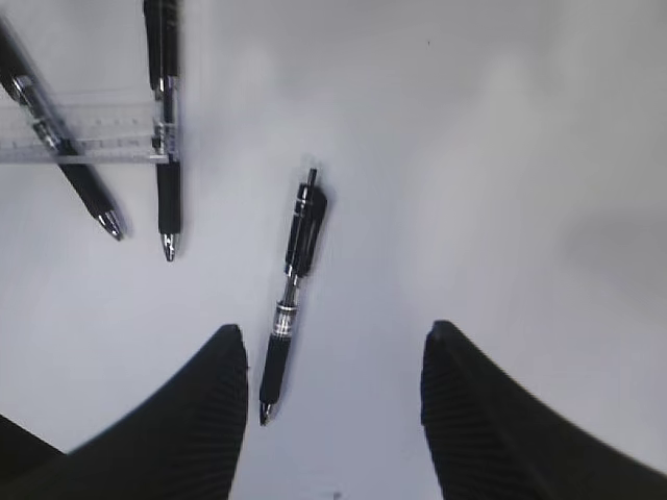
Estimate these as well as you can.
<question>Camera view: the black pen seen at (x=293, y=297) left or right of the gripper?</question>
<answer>left</answer>
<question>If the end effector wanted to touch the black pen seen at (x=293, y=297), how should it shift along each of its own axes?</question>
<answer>left by 0.7 inches, down by 2.8 inches, forward by 5.3 inches</answer>
